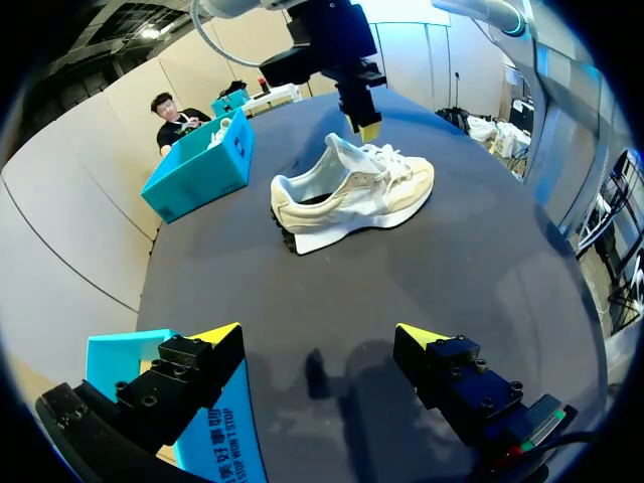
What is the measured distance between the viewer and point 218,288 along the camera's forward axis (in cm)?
35.0

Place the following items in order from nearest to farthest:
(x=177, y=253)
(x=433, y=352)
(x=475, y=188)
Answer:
(x=433, y=352) → (x=475, y=188) → (x=177, y=253)

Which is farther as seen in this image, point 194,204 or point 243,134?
point 243,134

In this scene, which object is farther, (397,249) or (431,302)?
(397,249)

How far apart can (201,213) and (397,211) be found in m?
0.479

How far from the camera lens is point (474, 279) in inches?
9.75

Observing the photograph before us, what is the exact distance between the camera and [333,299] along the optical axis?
0.290 meters

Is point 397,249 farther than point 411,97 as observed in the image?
No

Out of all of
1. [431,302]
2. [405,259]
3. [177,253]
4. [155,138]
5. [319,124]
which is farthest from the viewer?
[155,138]

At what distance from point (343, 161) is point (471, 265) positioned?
247 millimetres

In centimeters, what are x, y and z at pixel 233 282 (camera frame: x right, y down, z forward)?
(-15.1, 6.2, 35.0)

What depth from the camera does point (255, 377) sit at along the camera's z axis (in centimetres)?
24.7

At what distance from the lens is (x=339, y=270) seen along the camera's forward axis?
1.034 feet

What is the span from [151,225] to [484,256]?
2.567 metres

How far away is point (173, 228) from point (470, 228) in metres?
0.709

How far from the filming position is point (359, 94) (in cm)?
18.4

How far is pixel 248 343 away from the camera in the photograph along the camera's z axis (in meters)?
0.279

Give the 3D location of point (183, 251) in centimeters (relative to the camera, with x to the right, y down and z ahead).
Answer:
(-32.8, 1.0, 43.8)

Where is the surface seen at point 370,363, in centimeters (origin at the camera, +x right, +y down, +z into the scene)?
(6.3, 14.4, 22.9)

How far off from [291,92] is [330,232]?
1.730 m

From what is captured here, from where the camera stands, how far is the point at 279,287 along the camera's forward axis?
1.059 ft

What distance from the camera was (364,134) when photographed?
0.235 meters

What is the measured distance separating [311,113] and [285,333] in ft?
2.599
